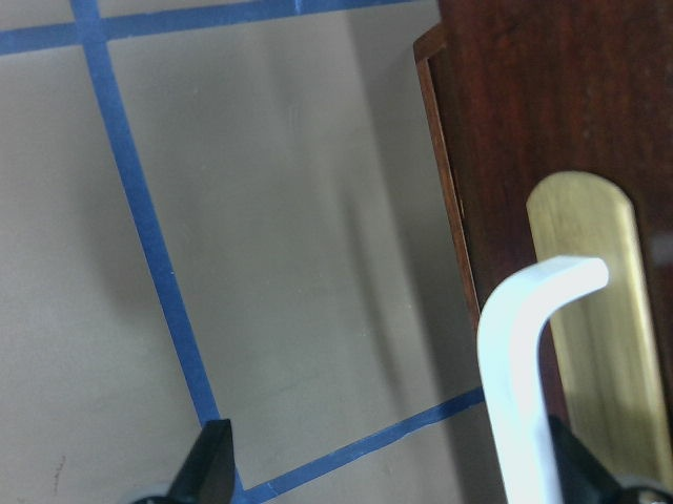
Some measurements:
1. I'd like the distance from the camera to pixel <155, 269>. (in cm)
23.4
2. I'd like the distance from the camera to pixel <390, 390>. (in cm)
28.2
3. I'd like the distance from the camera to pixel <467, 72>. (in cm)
16.3
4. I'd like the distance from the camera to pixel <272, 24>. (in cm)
24.8
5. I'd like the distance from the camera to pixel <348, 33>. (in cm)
26.2
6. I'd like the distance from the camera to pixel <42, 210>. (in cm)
21.7
